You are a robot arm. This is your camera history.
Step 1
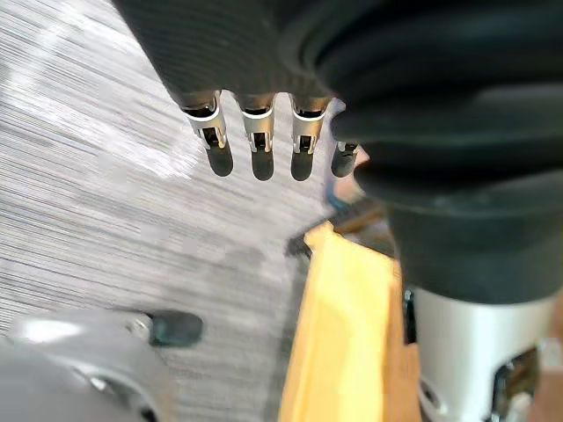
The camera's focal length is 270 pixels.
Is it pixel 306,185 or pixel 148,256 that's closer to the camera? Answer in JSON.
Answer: {"result": "pixel 148,256"}
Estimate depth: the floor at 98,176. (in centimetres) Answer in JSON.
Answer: {"result_cm": 51.8}
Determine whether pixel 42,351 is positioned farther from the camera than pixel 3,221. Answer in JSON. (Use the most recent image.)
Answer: {"result": false}
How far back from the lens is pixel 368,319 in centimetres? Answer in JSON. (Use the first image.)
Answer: {"result_cm": 42.4}
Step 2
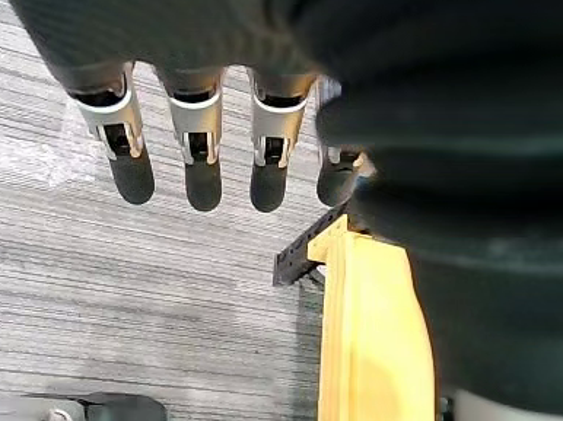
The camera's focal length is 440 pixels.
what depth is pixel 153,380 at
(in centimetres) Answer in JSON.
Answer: {"result_cm": 50.7}
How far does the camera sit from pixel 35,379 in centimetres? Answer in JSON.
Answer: {"result_cm": 46.4}
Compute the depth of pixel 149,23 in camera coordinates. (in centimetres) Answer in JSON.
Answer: {"result_cm": 7.6}
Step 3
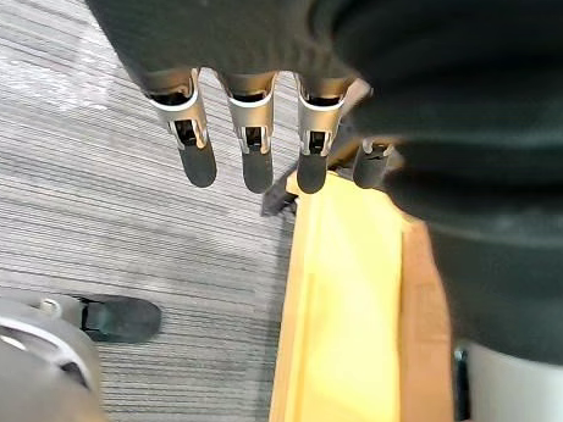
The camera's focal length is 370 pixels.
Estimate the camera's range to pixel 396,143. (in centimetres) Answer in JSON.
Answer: {"result_cm": 6.2}
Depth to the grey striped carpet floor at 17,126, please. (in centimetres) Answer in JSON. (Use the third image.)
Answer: {"result_cm": 52.7}
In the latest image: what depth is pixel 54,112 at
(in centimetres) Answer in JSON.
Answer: {"result_cm": 55.1}
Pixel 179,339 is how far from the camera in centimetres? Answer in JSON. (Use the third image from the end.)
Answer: {"result_cm": 48.9}
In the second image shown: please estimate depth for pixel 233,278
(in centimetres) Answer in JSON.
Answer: {"result_cm": 60.0}
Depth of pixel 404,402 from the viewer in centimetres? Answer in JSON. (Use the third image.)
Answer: {"result_cm": 39.4}
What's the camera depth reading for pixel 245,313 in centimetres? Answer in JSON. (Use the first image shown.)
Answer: {"result_cm": 55.2}
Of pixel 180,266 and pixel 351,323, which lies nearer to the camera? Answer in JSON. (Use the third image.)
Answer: {"result": "pixel 351,323"}
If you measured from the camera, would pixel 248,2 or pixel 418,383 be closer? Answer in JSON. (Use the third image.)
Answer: {"result": "pixel 248,2"}
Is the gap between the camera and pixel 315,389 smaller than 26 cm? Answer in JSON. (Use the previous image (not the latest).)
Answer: {"result": false}
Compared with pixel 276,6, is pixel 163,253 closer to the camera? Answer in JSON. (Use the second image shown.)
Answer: {"result": false}
